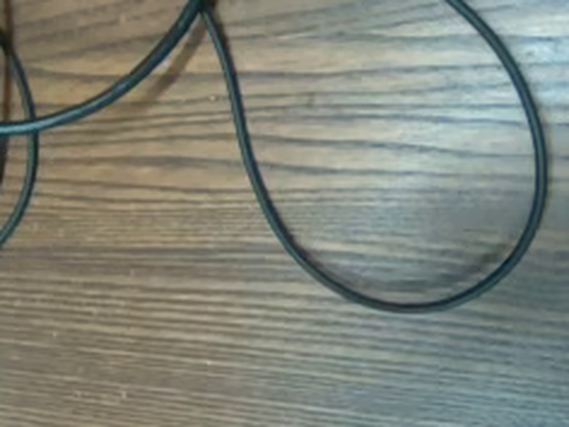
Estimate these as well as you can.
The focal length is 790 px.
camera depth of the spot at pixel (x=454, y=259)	258 mm
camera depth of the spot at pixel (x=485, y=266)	255 mm
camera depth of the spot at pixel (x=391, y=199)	263 mm
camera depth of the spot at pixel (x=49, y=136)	310 mm
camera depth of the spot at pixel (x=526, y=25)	241 mm
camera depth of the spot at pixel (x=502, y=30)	243 mm
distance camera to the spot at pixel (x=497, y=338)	256 mm
